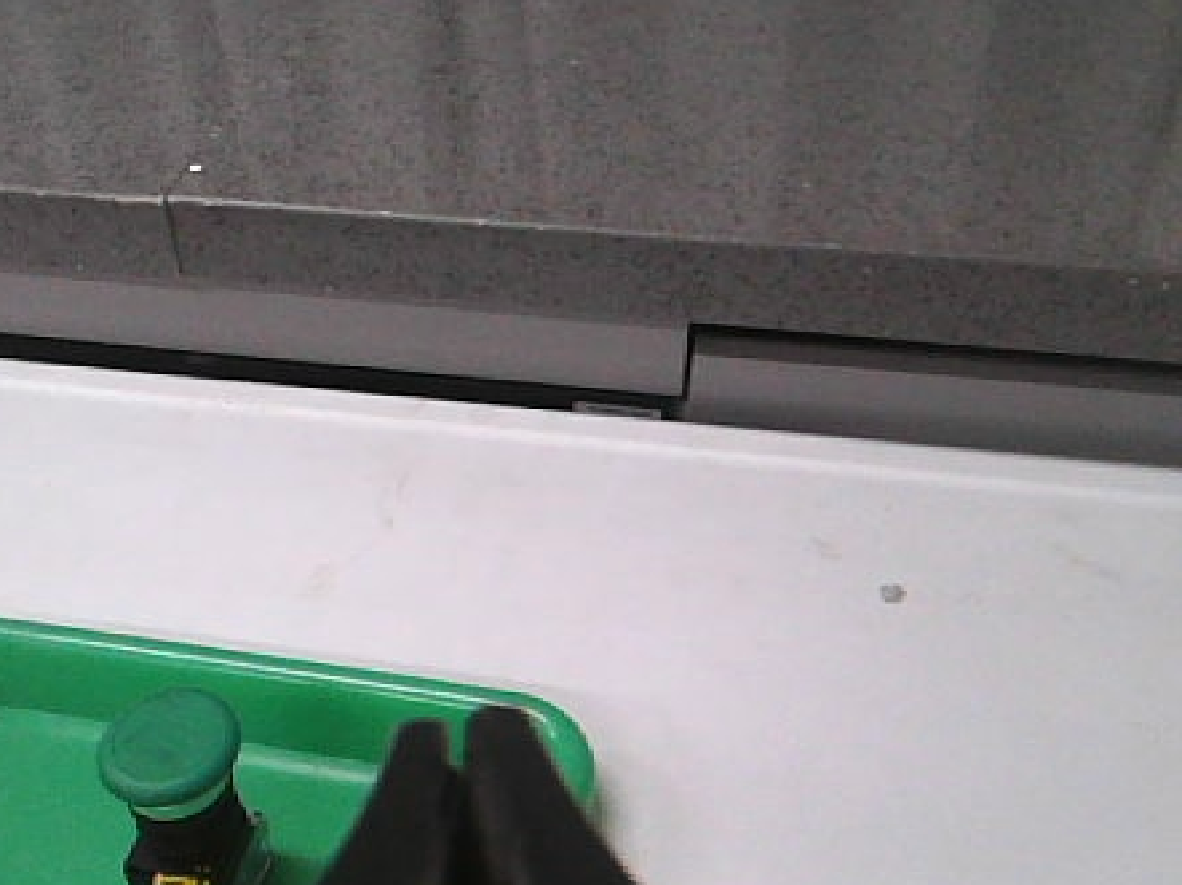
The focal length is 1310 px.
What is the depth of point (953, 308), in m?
0.512
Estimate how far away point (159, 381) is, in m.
0.625
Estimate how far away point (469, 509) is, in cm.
54.5
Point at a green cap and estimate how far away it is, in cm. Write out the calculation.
Location: (169, 752)
Opposite edges: (131, 805), (210, 695)
Size in pixels = √((210 − 131)² + (805 − 695)²) = 135 px
Real size ≈ 3.7 cm
Distance from the camera = focal length × real size / size in pixels = 1310 × 3.7 / 135 = 35.9 cm
